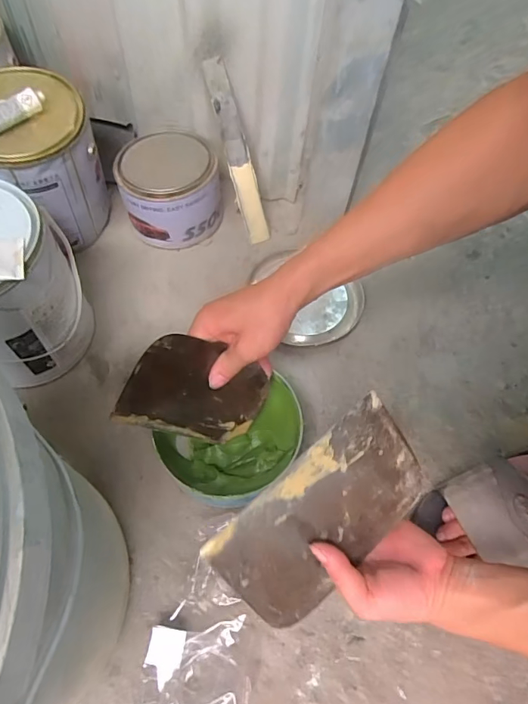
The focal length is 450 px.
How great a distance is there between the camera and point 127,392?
0.407 m

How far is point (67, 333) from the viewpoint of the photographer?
0.511 metres

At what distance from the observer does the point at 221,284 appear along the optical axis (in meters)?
0.626

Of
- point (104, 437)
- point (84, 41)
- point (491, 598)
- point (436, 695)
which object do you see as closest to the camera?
point (491, 598)

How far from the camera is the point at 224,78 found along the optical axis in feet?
1.906

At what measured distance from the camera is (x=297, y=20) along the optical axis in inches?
20.25

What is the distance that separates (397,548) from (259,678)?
190 mm

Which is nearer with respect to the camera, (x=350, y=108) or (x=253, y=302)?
(x=253, y=302)

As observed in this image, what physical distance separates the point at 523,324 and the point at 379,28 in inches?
15.45

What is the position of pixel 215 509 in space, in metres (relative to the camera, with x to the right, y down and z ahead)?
(-0.054, 0.173, 0.476)

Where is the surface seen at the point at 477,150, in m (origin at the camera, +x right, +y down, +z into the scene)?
(0.155, -0.145, 0.350)

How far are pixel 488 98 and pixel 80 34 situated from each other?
552 mm

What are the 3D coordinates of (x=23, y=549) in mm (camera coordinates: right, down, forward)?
(-94, 77, 166)

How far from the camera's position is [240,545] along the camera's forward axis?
0.333 metres

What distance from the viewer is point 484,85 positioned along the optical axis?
0.886m

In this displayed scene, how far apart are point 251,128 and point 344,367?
0.340 metres

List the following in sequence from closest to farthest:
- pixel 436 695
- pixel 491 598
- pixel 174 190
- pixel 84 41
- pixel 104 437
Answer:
pixel 491 598 < pixel 436 695 < pixel 104 437 < pixel 174 190 < pixel 84 41

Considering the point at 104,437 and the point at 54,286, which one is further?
the point at 104,437

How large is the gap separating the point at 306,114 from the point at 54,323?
398mm

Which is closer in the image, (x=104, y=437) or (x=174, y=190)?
(x=104, y=437)

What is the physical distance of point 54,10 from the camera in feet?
2.021

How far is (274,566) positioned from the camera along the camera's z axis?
0.347 meters

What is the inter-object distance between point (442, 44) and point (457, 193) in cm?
74.7
